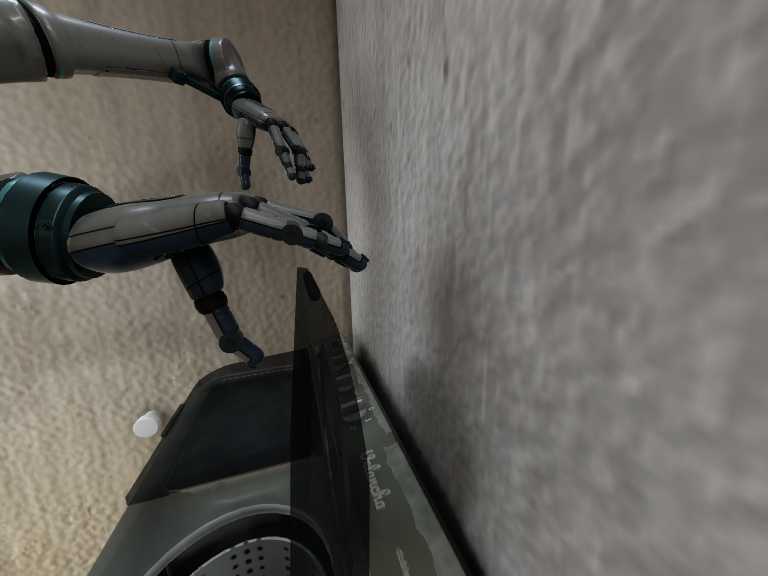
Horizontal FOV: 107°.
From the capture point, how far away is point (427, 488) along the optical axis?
37.0 centimetres

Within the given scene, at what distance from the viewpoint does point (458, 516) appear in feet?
0.95

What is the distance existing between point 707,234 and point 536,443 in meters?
0.14

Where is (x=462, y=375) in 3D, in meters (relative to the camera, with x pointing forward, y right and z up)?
(0.260, 0.072, -0.080)

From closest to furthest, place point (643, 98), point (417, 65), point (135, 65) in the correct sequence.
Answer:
point (643, 98) < point (417, 65) < point (135, 65)

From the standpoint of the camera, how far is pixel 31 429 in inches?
28.47

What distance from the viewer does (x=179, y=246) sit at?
164 mm

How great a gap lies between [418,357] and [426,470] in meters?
0.15

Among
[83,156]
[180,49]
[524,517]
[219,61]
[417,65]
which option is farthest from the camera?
[83,156]

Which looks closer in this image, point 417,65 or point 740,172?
point 740,172

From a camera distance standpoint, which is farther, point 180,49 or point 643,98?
point 180,49

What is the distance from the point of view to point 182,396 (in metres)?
0.81

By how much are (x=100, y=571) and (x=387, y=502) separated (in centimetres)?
32.9

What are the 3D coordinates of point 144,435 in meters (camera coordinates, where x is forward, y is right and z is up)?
(0.757, -0.640, -0.394)

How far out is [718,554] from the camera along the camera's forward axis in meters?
0.10

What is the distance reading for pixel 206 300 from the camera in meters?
0.21

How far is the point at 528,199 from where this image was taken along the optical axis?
169 mm

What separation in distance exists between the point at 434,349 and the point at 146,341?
0.82m

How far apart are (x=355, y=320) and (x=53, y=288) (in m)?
0.73

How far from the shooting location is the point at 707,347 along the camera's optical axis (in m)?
0.10

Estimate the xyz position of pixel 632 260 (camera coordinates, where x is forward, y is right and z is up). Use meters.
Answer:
(0.118, 0.104, 0.011)

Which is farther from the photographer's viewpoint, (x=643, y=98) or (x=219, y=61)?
(x=219, y=61)

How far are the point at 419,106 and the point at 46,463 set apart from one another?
4.003 ft
